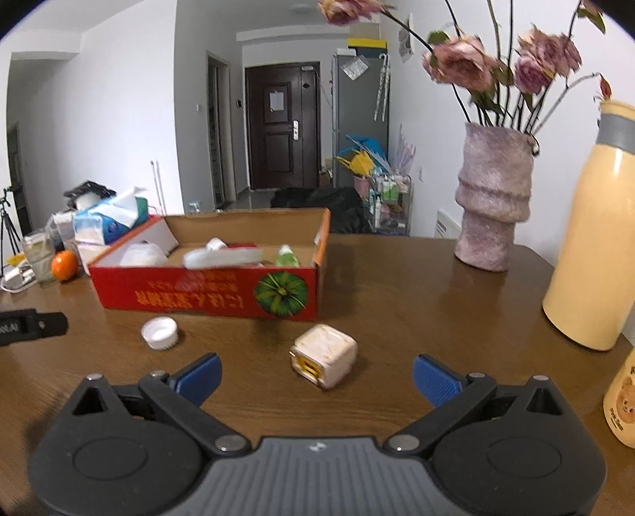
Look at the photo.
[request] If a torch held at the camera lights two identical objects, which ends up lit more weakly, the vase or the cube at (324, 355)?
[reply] the vase
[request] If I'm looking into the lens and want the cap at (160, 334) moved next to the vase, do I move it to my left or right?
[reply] left
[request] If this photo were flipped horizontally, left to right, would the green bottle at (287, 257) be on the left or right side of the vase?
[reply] right
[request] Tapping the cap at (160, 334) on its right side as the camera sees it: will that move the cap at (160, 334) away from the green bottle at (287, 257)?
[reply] yes
